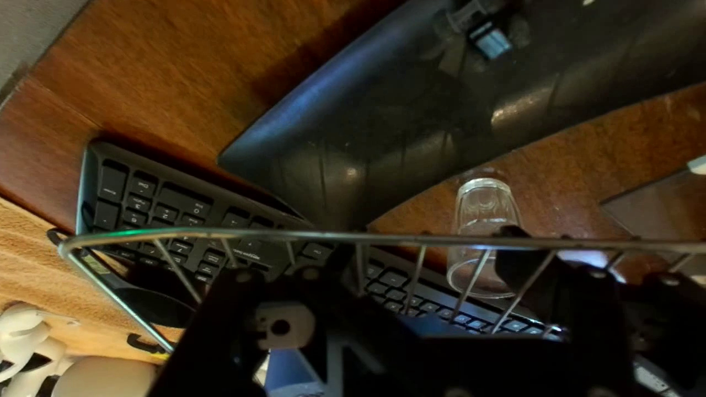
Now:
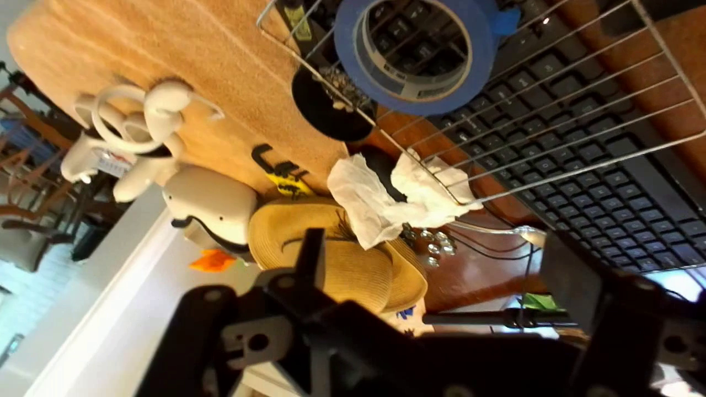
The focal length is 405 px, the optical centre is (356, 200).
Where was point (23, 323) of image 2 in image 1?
out of view
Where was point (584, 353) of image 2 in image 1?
on the gripper
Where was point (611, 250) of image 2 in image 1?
hidden
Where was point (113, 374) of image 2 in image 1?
out of view
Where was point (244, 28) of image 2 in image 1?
[57, 261]
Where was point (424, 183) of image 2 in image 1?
hidden
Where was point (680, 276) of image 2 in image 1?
hidden
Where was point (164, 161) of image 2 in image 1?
[44, 368]
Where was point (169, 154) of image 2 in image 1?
[47, 360]
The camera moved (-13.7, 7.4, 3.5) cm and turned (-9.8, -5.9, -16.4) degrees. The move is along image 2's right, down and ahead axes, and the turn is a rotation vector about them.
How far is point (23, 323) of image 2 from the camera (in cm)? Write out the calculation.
In image 1: out of view, so can't triangulate
Estimated depth ~ 319.1 cm
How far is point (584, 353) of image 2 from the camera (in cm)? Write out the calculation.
In image 1: it moves with the camera, so can't triangulate
Estimated depth ~ 7.9 cm
